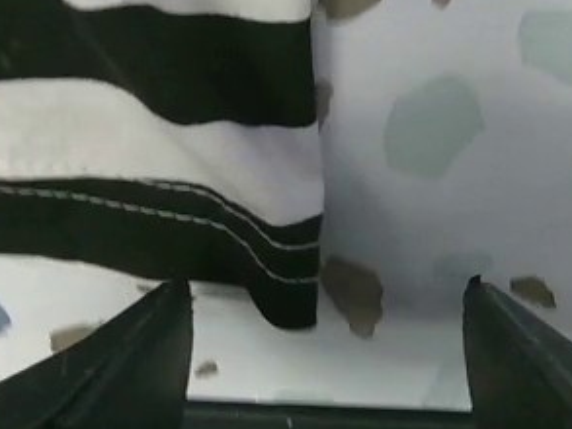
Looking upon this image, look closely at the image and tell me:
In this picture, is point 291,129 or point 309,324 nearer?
point 291,129

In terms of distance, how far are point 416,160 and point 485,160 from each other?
0.040ft

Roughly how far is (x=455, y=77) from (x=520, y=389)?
54 mm

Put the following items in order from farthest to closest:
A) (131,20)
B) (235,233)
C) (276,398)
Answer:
(276,398) → (235,233) → (131,20)

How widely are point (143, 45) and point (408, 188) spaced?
0.054 metres

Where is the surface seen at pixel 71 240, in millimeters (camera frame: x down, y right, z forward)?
(5, -44, 161)

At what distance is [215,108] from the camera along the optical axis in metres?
0.135

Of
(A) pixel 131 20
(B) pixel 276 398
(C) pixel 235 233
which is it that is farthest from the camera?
(B) pixel 276 398

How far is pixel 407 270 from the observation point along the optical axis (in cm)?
15.1

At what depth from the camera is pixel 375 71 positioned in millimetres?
132

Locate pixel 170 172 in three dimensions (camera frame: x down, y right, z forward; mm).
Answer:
(-8, -22, 146)

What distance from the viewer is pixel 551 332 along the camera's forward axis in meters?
0.113

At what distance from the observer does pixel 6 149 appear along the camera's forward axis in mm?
151

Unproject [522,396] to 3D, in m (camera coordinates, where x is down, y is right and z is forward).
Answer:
(0.025, 0.033, 0.104)

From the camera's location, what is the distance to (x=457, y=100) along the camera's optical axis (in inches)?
5.18

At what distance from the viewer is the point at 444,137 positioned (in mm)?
136

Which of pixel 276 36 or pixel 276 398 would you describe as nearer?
pixel 276 36

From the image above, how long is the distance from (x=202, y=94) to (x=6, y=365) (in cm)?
9.8

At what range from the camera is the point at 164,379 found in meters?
0.127

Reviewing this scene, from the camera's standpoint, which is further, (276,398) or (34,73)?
(276,398)

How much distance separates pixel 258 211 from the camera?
0.470 ft

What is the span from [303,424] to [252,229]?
2.23 inches
